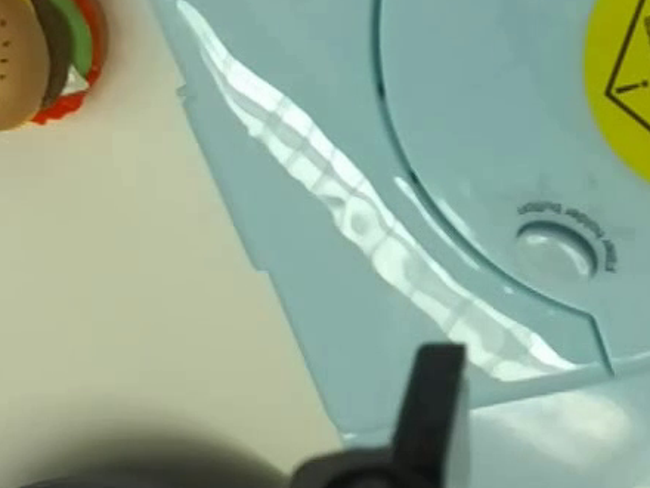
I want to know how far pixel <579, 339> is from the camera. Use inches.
10.2 in

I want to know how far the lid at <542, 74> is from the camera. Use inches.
9.4 in

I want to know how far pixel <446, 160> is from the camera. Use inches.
10.0 in

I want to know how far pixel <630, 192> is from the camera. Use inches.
9.5 in

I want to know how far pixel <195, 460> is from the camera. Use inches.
23.9 in

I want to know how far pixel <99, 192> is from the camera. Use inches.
22.1 in

